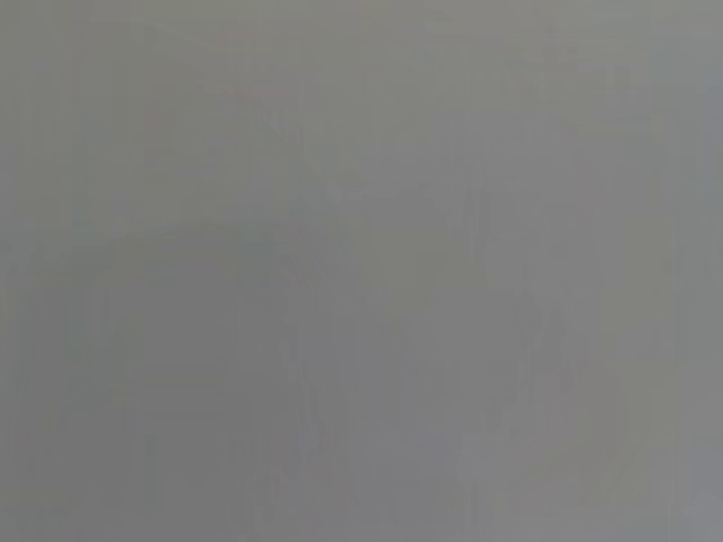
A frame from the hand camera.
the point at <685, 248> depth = 0.435 metres.
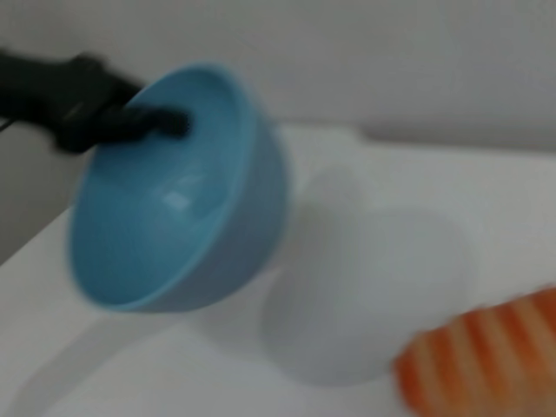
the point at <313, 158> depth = 0.573 metres.
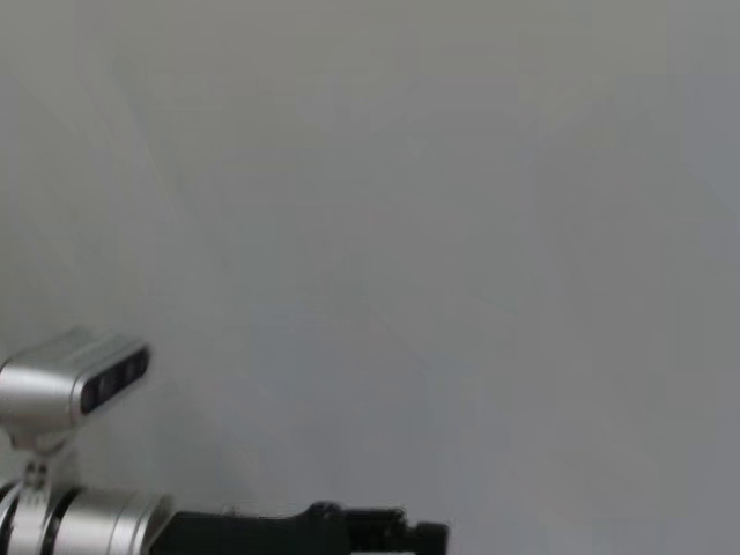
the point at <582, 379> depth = 0.521 metres.
